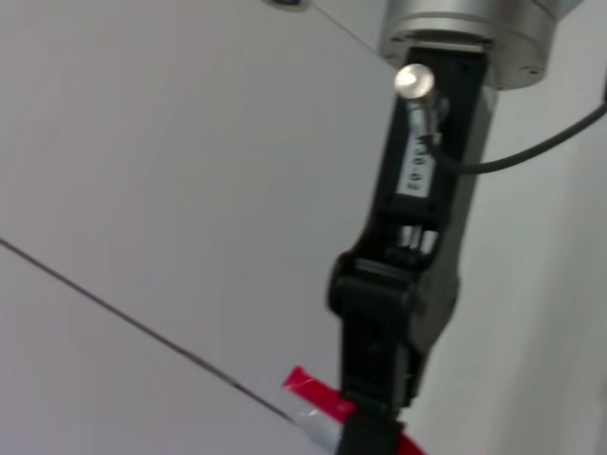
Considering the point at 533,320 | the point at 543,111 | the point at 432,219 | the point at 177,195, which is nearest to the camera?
the point at 432,219

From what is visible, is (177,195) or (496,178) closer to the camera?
(177,195)

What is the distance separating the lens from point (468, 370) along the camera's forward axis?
41.6 cm

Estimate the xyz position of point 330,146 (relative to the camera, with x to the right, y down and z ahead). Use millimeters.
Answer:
(32, -80, 550)

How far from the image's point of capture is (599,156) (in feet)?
1.388

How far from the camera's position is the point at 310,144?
0.541m

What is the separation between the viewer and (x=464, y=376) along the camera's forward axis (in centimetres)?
41.6

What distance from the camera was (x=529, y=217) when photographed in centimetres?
46.0

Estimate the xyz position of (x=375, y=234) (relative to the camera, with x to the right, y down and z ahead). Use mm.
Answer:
(24, 1, 175)

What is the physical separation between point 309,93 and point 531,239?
24.7 cm

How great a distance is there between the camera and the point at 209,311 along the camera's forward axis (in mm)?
450

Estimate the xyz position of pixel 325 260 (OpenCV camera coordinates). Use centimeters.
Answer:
(2.5, 2.7, 50.8)

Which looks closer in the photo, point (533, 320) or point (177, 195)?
point (533, 320)

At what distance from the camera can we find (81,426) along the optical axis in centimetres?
39.0

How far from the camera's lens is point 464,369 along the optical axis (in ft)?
1.382

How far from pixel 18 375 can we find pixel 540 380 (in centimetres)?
33.0

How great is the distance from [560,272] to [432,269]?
0.256 meters

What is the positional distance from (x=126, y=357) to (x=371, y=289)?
0.298 meters

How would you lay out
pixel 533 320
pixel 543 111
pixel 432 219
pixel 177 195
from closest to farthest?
pixel 432 219 → pixel 533 320 → pixel 177 195 → pixel 543 111

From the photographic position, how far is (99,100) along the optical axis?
0.465 meters

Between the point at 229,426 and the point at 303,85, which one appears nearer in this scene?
the point at 229,426

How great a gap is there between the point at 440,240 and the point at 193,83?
385 mm

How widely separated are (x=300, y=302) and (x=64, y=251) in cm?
18.8
